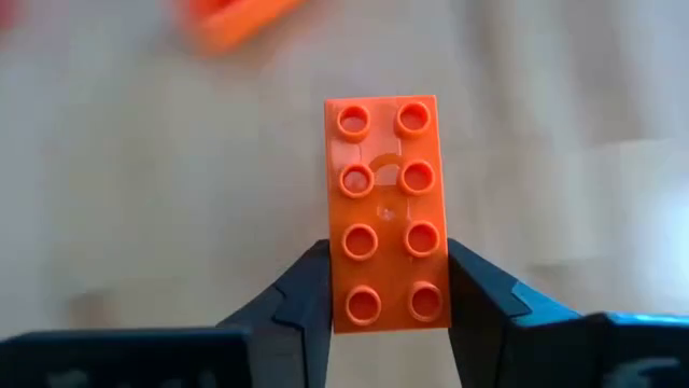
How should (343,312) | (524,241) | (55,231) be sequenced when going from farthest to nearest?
1. (524,241)
2. (55,231)
3. (343,312)

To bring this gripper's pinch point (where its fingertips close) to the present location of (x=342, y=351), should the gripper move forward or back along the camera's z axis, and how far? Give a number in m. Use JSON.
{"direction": "forward", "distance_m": 0.030}

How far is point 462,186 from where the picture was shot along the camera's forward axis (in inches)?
6.06

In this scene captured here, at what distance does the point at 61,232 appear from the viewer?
0.428 feet

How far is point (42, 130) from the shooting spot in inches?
5.28

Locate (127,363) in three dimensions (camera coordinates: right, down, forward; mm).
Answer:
(-23, 18, 36)

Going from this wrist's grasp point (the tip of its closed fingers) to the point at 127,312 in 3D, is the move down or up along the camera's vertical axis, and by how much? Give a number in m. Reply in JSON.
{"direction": "down", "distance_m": 0.026}

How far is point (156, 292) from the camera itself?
0.132 metres

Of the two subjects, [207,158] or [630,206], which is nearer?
[207,158]

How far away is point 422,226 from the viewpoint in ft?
0.297

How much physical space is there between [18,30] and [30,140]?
45 mm

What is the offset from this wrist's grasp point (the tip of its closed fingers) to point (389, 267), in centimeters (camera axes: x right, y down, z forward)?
(-0.1, 0.0, -2.0)

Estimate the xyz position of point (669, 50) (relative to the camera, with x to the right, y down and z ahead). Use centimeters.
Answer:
(16.3, -7.4, 17.8)

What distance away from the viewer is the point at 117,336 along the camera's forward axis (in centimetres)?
3.5

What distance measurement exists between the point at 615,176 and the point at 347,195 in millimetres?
147

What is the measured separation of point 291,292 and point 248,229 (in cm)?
7.5

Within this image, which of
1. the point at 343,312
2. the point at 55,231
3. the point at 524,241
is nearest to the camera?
the point at 343,312

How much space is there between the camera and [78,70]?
13.8cm

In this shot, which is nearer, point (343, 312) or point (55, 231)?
point (343, 312)

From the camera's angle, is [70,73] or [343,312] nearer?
[343,312]

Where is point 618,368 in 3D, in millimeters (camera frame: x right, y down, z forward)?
(31, 20, 40)

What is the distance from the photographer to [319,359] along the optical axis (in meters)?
0.080

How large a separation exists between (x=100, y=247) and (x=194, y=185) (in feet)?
0.135

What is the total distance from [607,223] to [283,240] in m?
0.148

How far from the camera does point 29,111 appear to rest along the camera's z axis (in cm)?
13.4

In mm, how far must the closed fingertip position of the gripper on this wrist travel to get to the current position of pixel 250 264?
59

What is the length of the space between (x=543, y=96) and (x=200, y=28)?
0.152 meters
